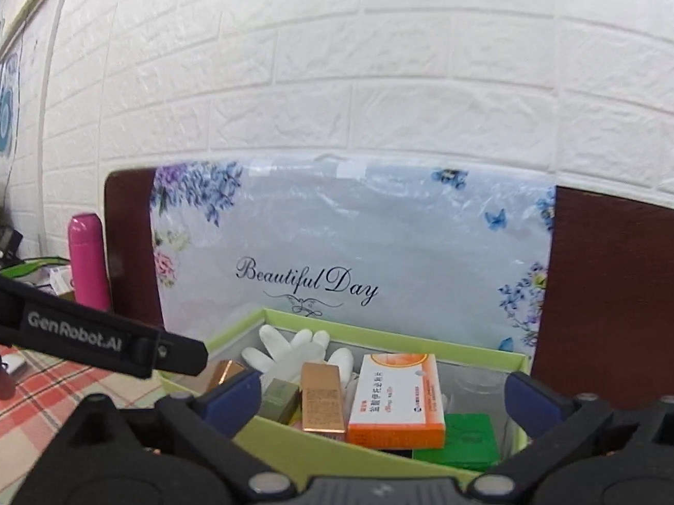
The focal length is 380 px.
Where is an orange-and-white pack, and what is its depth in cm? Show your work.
Position in the image: (399, 405)
Edge pixels: (354, 401), (441, 401)
Span in pixels = 441 - 354 = 87 px
Real span ≈ 6.5 cm
Depth = focal length * real span / span in pixels = 380 * 6.5 / 87 = 28.4 cm
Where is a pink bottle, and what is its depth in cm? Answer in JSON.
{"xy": [86, 251], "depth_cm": 45.7}
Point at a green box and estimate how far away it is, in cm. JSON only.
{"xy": [298, 454], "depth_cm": 23.1}
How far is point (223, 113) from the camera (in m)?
0.408
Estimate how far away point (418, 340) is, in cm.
35.3
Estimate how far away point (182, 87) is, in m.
0.421
